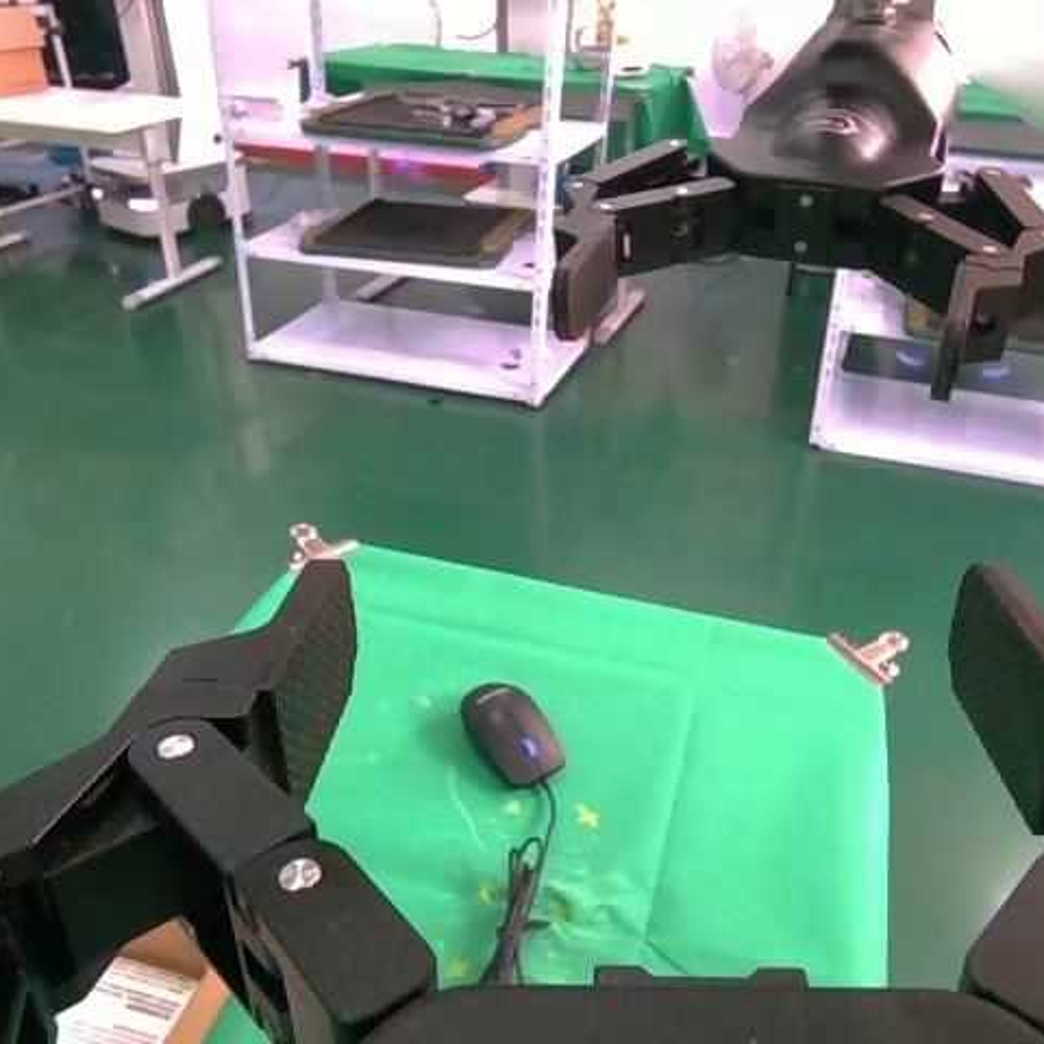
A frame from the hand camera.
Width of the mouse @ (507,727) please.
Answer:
5.4 cm
